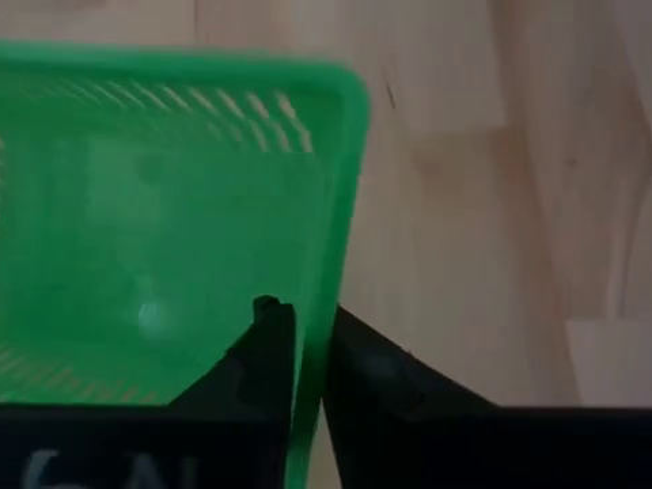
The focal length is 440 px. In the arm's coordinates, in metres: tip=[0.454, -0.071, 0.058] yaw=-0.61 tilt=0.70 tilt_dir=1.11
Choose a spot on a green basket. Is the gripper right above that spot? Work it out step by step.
Green basket: pixel (93, 190)
Going straight down, the gripper lands at: (319, 354)
Offset right in the image ~ -0.085 m
Offset up in the image ~ 0.061 m
Image right, in the arm's axes = (cos(yaw), sin(yaw)) = (cos(-0.61), sin(-0.61)) = (0.820, -0.573)
Image up, in the arm's axes = (-sin(yaw), cos(yaw)) = (0.573, 0.820)
Move = offset right * image right + offset up * image up = -0.085 * (0.820, -0.573) + 0.061 * (0.573, 0.820) = (-0.035, 0.099) m
New position = tip + move = (0.454, -0.071) + (-0.035, 0.099) = (0.419, 0.028) m
Distance to move = sqrt((-0.035)**2 + 0.099**2) = 0.105 m
Lined up (within 0.02 m)? 0.105 >= 0.02, so no
